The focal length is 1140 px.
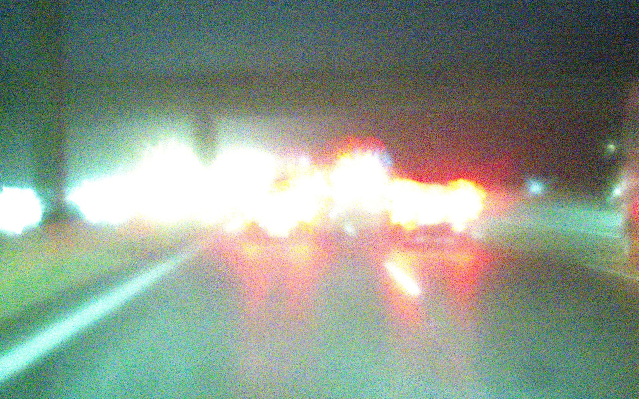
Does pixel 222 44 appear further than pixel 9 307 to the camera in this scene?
Yes

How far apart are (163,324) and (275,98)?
9726 millimetres

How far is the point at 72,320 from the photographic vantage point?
40.0 ft

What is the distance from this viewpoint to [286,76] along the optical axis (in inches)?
819

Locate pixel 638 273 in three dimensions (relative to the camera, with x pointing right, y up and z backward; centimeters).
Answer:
(530, -127, -1883)

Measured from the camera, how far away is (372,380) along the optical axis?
8.59m

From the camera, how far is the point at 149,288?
1600 cm

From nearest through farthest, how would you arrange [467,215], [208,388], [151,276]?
[208,388] < [151,276] < [467,215]

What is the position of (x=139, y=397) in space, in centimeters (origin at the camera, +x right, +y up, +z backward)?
(-123, -139, -791)

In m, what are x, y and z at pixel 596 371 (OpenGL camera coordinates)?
(2.23, -1.40, -9.13)

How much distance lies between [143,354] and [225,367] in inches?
36.3

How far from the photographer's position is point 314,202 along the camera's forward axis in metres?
27.7

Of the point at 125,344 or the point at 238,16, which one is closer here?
the point at 125,344

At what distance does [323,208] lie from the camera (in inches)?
1095

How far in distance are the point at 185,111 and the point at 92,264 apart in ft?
127

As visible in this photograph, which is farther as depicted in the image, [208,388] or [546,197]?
[546,197]

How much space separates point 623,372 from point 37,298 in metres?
7.27

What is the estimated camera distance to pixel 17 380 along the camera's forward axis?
8.64 m

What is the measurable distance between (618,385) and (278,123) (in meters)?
13.0

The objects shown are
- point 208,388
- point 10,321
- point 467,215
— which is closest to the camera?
point 208,388

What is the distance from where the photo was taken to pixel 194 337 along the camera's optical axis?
1093 centimetres

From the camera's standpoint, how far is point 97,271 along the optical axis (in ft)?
57.0

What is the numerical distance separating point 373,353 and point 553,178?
184ft
